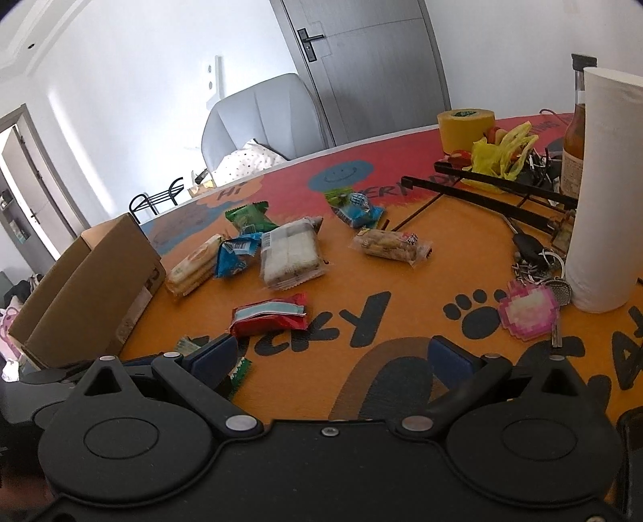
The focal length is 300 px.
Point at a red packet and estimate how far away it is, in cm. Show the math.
Pixel: (273, 314)
Edges: (266, 300), (270, 331)
Apparent size = sqrt((270 - 266)^2 + (331 - 300)^2) = 31 px
Physical size ≈ 2.4 cm
Depth = focal length * physical size / apparent size = 300 * 2.4 / 31 = 23.2 cm
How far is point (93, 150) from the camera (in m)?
1.90
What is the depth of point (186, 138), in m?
1.87
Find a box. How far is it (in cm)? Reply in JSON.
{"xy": [81, 314], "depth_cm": 21.7}
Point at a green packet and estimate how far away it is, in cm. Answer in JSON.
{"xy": [248, 218], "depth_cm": 32.8}
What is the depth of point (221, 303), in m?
0.27
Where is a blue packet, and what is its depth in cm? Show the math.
Pixel: (237, 252)
Edges: (232, 239), (243, 269)
Apparent size = sqrt((243 - 232)^2 + (269 - 239)^2) = 32 px
Physical size ≈ 3.2 cm
Depth = focal length * physical size / apparent size = 300 * 3.2 / 32 = 30.0 cm
